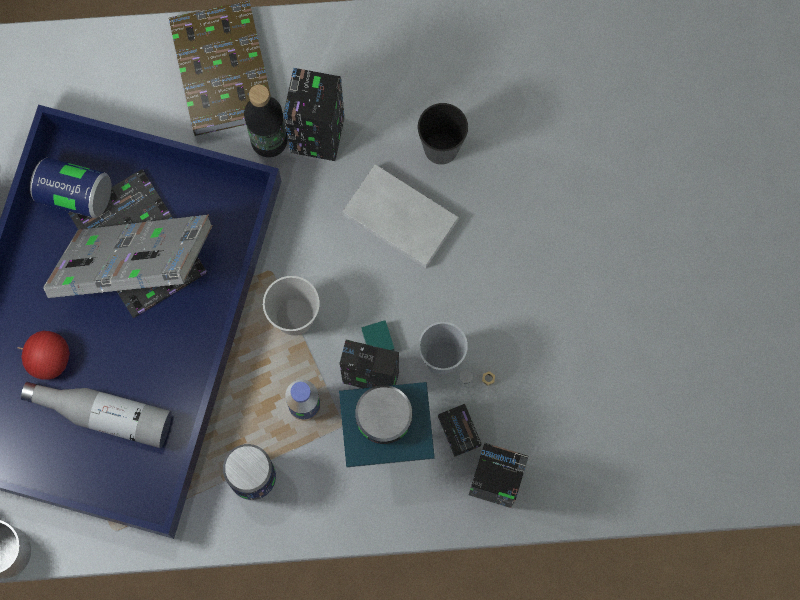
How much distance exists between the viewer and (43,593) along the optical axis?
12.201 feet

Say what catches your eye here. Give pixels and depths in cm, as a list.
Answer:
- box (400, 216): 297.7 cm
- can (383, 414): 275.9 cm

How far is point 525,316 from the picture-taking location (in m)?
2.965

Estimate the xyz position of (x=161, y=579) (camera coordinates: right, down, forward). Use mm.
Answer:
(-479, 562, 3725)

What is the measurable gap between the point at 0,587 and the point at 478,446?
4.198 ft

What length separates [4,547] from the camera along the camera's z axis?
2880mm

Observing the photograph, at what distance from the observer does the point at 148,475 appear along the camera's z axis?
290.6cm

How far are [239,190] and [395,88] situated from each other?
0.308 meters

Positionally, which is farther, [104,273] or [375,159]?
[375,159]

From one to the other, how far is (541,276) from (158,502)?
0.706m

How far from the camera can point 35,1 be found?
399.1 cm

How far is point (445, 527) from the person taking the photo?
9.489ft

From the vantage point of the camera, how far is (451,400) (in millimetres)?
2935

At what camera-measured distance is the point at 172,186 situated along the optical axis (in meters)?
3.007

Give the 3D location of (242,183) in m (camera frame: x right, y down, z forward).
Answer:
(-0.256, -0.189, 3.009)

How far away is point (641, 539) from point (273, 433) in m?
1.106

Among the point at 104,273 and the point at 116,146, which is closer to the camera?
the point at 104,273
